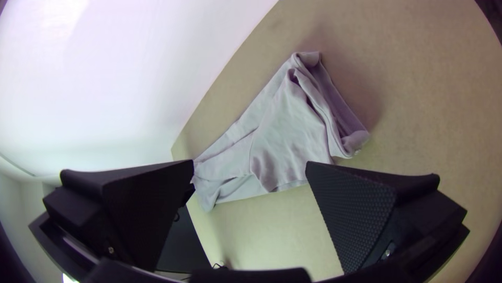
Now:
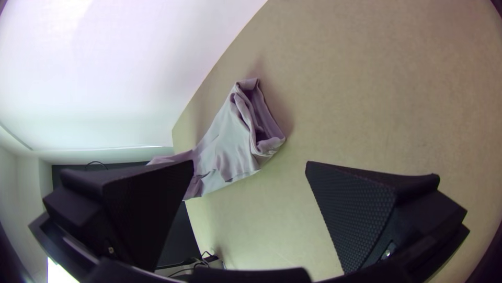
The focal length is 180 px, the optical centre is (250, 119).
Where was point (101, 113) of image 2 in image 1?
[100, 142]
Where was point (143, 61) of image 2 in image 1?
[135, 94]
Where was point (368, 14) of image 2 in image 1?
[358, 50]
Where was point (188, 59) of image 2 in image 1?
[179, 88]
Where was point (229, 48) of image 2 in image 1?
[219, 75]
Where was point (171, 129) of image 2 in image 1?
[169, 148]
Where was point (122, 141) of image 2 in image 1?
[122, 163]
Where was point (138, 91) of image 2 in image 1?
[134, 120]
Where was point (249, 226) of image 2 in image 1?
[254, 241]
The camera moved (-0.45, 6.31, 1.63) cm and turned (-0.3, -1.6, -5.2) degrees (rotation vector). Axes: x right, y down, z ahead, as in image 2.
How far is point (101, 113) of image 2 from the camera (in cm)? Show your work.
Match in image 1: (100, 142)
Lens distortion: too large to triangulate
Estimated depth ≈ 58.5 cm
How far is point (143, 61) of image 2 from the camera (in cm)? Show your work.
Match in image 1: (135, 94)
Lens distortion: too large to triangulate
Estimated depth ≈ 43.3 cm
